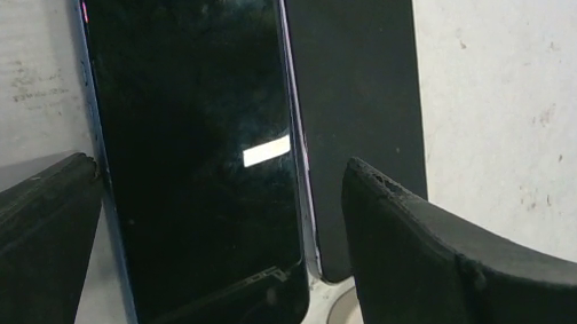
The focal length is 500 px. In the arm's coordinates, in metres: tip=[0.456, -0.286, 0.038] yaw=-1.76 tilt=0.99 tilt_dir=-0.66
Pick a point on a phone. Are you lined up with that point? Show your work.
Phone: at (187, 79)
Spot straight below the gripper: (190, 158)
Gap right in the picture: about -0.002 m
Gap up in the picture: about 0.026 m
Picture right, in the arm's axes = (cos(yaw), sin(yaw)) = (cos(-1.76), sin(-1.76)) = (-0.188, -0.982)
Picture up, in the arm's axes = (-sin(yaw), cos(yaw)) = (0.982, -0.188)
Move = gap right * picture right + gap up * picture up = -0.002 * (-0.188, -0.982) + 0.026 * (0.982, -0.188) = (0.026, -0.003) m
New position = tip + move = (0.456, -0.286) + (0.026, -0.003) = (0.482, -0.289) m
Distance to move = sqrt(0.026^2 + (-0.003)^2) = 0.026 m
Lined up (within 0.02 m)? 0.026 >= 0.02, so no
